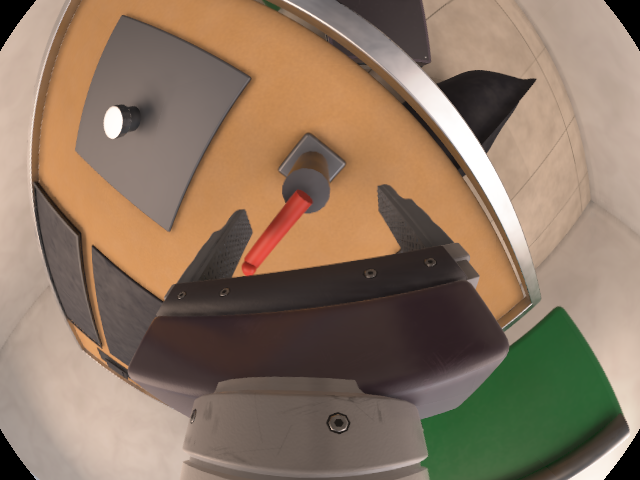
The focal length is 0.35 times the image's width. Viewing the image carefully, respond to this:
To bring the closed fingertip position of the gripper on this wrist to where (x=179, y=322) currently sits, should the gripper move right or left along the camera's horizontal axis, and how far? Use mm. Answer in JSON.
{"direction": "left", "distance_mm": 40}

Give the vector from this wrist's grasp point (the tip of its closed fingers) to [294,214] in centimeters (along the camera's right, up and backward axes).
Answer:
(-1.5, -0.4, -0.4)

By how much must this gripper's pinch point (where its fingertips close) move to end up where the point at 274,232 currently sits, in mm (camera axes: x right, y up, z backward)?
(-34, -19, -13)

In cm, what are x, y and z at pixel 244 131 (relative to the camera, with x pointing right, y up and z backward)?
(-10.4, 14.9, -27.1)

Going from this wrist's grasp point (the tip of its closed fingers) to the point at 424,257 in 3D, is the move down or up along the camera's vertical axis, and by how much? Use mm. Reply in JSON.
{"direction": "down", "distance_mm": 31}

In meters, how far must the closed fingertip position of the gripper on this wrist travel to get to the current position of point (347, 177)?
0.145

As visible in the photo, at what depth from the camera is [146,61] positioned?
0.621 ft

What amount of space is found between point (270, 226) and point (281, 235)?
0.51 inches

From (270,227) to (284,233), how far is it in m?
0.014

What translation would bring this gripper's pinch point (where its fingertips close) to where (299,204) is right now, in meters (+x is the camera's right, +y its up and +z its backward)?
(-0.010, 0.004, 0.001)

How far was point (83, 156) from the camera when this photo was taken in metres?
0.253

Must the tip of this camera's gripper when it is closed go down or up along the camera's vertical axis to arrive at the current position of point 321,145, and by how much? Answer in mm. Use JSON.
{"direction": "up", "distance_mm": 97}

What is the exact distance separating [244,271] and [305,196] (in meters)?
0.096

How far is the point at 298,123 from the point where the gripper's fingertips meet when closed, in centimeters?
15.5

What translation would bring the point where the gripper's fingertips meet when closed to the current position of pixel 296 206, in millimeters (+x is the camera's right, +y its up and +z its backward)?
(-13, 2, 0)

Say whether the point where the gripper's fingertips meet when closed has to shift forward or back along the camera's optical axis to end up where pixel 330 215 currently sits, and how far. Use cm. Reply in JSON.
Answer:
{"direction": "forward", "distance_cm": 15.3}

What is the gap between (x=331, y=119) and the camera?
264mm

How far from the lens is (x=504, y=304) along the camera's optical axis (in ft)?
1.511

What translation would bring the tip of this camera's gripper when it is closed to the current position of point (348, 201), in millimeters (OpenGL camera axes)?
(49, 31, -141)

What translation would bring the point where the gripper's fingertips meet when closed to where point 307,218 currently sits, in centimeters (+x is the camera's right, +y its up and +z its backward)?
(-1.2, 0.7, -15.6)
